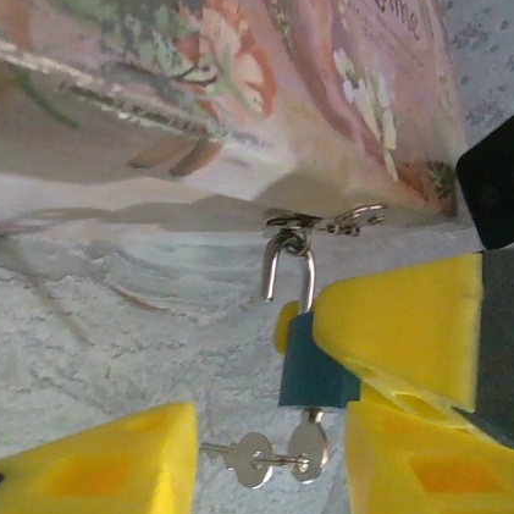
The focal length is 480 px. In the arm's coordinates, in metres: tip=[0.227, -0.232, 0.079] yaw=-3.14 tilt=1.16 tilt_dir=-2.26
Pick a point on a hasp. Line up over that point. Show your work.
Hasp: pixel (299, 220)
Where the gripper would land: (64, 424)
Offset right in the image ≈ 0.021 m
Offset up in the image ≈ 0.052 m
Image right, in the arm's axes = (cos(yaw), sin(yaw)) = (cos(-3.14), sin(-3.14)) = (-1.000, -0.002)
Image up, in the arm's axes = (-sin(yaw), cos(yaw)) = (0.002, -1.000)
Move = offset right × image right + offset up × image up = 0.021 × (-1.000, -0.002) + 0.052 × (0.002, -1.000) = (-0.021, -0.052) m
Target = tip + move = (0.227, -0.232) + (-0.021, -0.052) = (0.206, -0.284) m
Distance to move = √((-0.021)² + (-0.052)²) = 0.056 m
Lined up to begin with (within 0.02 m)? 0.056 ≥ 0.02, so no
